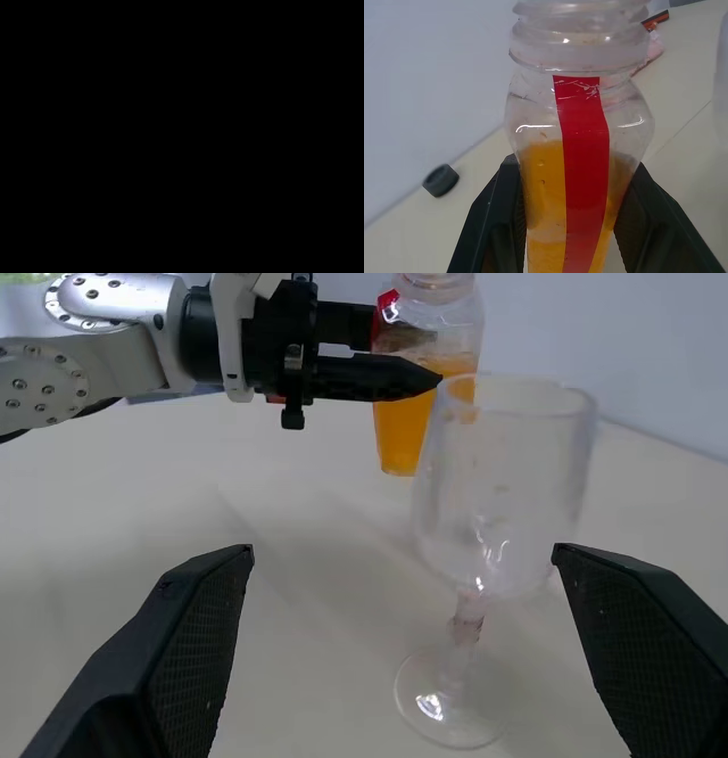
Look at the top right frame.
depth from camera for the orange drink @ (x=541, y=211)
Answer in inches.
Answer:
about 2.7 inches
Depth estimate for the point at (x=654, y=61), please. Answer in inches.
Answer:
about 17.3 inches
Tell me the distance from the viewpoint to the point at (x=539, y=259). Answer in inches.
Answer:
about 3.2 inches
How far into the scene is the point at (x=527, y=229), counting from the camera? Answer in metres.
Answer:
about 0.075 metres
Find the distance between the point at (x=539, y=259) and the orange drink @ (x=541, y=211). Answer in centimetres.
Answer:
about 2.5 centimetres
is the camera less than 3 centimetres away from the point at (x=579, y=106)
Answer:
nope
